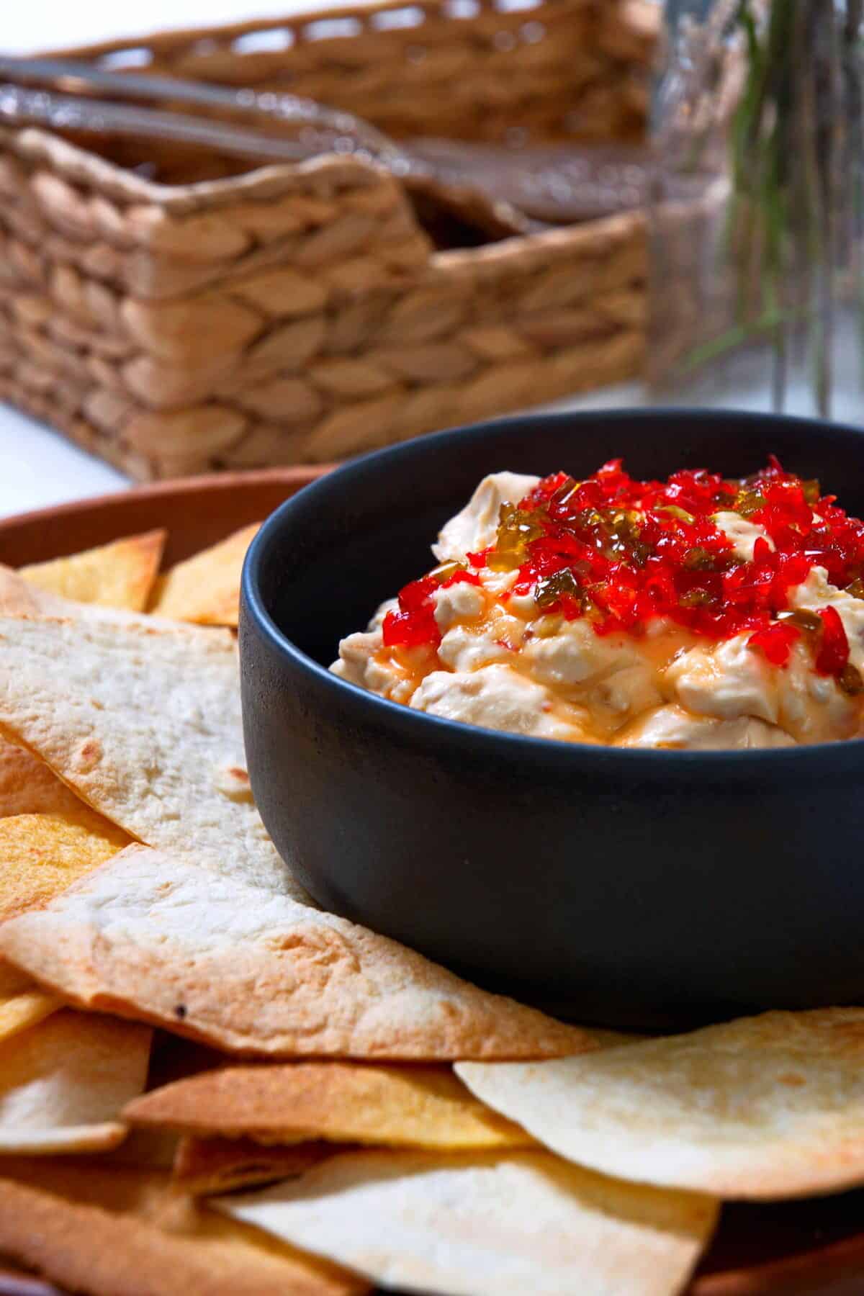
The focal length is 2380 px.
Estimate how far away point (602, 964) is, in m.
0.475
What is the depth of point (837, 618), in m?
0.509
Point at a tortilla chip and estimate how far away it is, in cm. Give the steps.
Position in the image: (329, 1108)
Endpoints: (135, 1101), (531, 1140)
Span in pixels = √((531 − 135)² + (1140 − 1101)²) = 398 px
True span ≈ 7.5 cm
Depth = focal length × true span ÷ span in pixels = 2380 × 7.5 ÷ 398 = 44.8 cm
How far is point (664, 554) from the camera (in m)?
0.527
